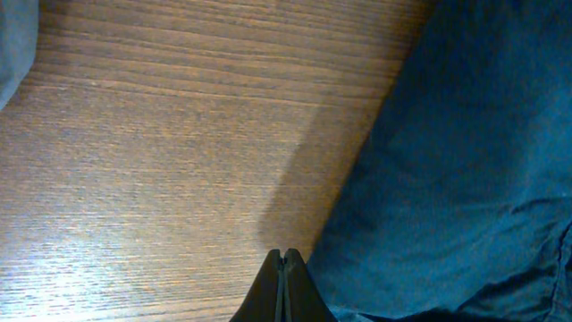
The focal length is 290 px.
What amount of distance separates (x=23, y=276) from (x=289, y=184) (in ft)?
0.571

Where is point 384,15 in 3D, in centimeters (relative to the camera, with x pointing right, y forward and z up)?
(5.9, 17.6, 8.9)

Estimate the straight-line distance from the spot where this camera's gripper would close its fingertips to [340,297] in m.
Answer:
0.097

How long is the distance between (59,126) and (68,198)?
43 mm

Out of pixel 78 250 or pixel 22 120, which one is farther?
pixel 78 250

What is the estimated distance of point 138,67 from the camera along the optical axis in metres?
0.160

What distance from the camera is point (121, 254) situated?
185 millimetres

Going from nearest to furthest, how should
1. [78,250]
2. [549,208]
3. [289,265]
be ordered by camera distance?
[289,265] → [78,250] → [549,208]

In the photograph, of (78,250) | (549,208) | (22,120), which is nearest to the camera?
(22,120)

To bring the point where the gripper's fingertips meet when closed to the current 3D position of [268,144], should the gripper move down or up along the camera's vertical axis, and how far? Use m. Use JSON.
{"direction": "up", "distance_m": 0.044}

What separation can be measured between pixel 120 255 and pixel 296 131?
0.138 metres

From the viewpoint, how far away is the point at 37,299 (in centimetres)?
18.3

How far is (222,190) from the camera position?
0.186m

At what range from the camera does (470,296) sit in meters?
0.208

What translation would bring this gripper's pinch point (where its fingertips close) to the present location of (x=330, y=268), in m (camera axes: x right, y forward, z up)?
(0.027, 0.081, -0.032)

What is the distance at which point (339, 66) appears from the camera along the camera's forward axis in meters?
0.179

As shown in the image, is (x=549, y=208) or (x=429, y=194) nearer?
(x=429, y=194)

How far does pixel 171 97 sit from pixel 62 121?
6.1cm

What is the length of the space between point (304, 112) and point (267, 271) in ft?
0.402

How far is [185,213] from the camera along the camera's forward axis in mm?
185

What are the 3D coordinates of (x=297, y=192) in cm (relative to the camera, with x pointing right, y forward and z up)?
(0.7, 19.5, -2.1)

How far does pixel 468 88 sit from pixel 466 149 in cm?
3.6

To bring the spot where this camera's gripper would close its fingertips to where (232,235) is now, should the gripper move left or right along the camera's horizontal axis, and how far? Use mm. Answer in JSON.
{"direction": "left", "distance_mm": 36}

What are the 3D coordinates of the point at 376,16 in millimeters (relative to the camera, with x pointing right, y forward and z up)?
(54, 175, 88)

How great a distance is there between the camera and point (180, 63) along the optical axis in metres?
0.163

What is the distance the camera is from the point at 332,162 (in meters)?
0.194
